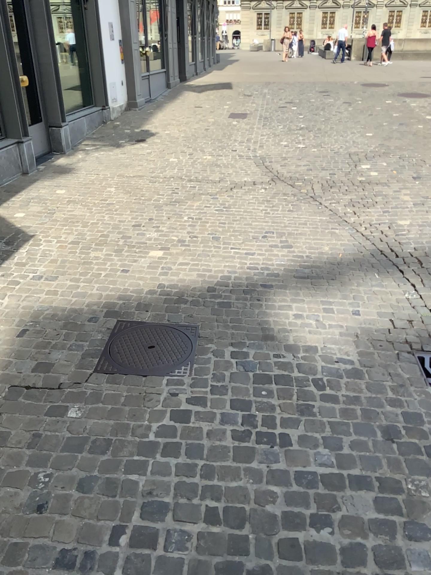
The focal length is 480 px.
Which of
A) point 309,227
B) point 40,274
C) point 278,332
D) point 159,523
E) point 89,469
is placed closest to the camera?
point 159,523

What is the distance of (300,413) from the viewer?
2.22 meters

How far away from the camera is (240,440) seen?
2057 mm

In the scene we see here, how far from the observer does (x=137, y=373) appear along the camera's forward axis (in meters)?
2.47

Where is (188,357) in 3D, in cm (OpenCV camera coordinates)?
(-14, 42, 261)

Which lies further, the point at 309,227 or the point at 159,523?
the point at 309,227

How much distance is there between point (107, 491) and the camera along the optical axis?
180 centimetres

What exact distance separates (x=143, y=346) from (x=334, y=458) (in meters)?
1.21

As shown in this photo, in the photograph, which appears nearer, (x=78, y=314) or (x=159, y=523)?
(x=159, y=523)

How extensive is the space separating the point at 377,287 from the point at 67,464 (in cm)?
242

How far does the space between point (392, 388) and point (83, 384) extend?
1.56m

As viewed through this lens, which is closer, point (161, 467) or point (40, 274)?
point (161, 467)

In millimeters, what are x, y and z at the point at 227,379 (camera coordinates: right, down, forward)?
(62, 505, 2438)

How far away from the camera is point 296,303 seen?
3178 millimetres

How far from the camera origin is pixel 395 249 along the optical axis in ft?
13.4

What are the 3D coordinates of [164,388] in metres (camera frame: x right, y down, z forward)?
(-0.25, 0.53, 2.37)

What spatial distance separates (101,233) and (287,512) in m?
3.03

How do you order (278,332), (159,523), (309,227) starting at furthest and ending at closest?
(309,227)
(278,332)
(159,523)

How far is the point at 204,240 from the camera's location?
4121 mm

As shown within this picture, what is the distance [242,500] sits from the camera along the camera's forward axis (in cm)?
178

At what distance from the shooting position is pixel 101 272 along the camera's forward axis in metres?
3.51

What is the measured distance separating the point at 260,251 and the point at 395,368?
1.67 meters

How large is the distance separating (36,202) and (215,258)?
2271mm
